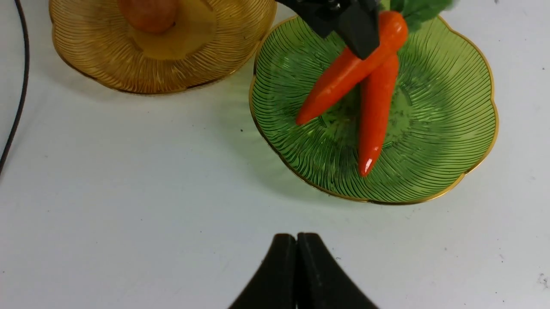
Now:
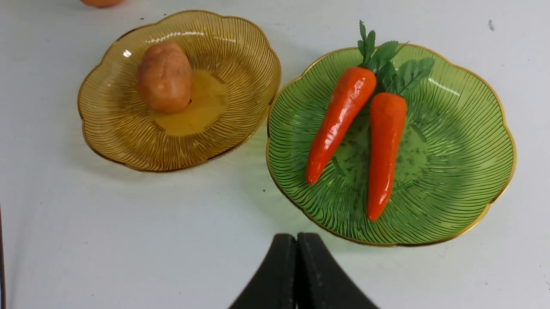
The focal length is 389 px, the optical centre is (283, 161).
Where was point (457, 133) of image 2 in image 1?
[444, 101]
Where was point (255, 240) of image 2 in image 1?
[226, 178]
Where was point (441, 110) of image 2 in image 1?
[432, 76]
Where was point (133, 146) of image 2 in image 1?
[107, 62]
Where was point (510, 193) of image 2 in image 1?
[483, 167]
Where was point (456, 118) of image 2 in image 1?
[445, 86]
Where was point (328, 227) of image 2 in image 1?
[303, 175]
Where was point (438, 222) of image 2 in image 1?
[409, 185]
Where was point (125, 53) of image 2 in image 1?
out of view
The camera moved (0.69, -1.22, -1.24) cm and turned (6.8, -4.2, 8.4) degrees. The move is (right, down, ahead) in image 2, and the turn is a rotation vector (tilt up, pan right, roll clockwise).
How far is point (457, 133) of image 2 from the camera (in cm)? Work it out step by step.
Same point in image 1: (444, 101)
Lens distortion: small
Without the rotation = (444, 101) rotated by (-6.8, 4.2, -8.4) degrees = (468, 121)
Disparity in y = 121 - 133 = -12 px
Pixels from centre = 121 - 161 = -40 px
Depth = (focal length * move down - pixels from centre * move ahead) / disparity = (389 * (-1.22) - (-40) * (-1.24)) / (-12) = (-474.58 - 49.6) / (-12) = -524.18 / (-12) = 43.7 cm
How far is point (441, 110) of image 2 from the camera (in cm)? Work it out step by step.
Same point in image 1: (432, 76)
Lens distortion: small
Without the rotation = (432, 76) rotated by (-6.8, 4.2, -8.4) degrees = (451, 98)
Disparity in y = 98 - 110 = -12 px
Pixels from centre = 98 - 161 = -63 px
Depth = (focal length * move down - pixels from centre * move ahead) / disparity = (389 * (-1.22) - (-63) * (-1.24)) / (-12) = (-474.58 - 78.12) / (-12) = -552.7 / (-12) = 46.1 cm
